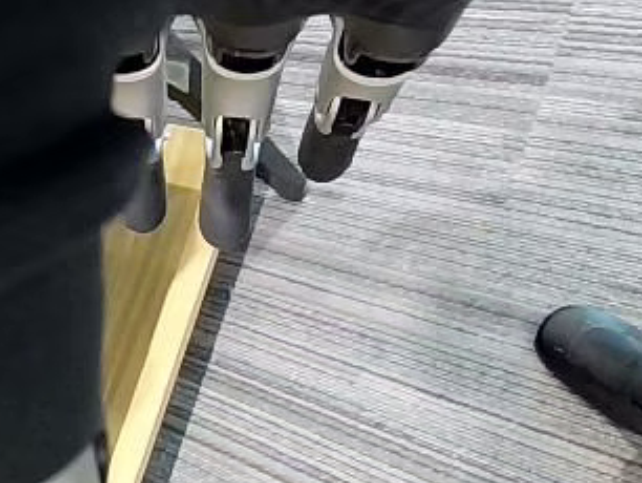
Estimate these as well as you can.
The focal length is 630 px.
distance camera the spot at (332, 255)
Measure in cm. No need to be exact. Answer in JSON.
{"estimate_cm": 64}
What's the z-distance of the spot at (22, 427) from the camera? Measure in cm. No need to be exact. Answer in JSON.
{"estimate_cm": 6}
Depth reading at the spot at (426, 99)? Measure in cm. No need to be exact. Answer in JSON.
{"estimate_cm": 65}
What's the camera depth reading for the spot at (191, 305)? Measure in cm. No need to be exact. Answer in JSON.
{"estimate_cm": 57}
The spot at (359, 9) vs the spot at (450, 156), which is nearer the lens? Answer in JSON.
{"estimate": "spot at (359, 9)"}
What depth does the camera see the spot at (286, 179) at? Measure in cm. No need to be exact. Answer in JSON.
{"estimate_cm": 63}
